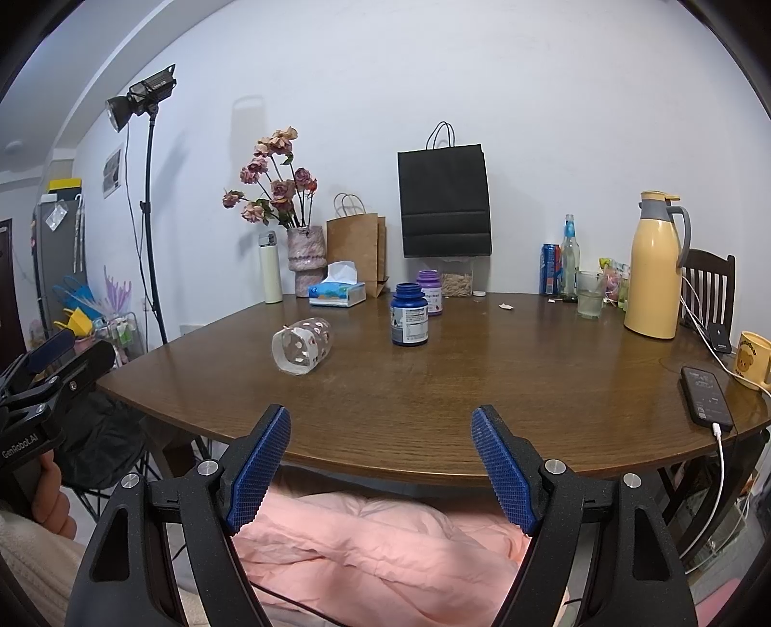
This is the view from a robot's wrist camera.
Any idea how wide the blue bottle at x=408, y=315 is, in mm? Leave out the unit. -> 62
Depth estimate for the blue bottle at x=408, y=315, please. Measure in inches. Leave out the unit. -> 18.7
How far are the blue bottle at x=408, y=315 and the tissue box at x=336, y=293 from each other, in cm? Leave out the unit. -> 36.6
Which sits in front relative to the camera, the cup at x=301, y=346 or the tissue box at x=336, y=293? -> cup
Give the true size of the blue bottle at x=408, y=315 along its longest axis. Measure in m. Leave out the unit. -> 0.105
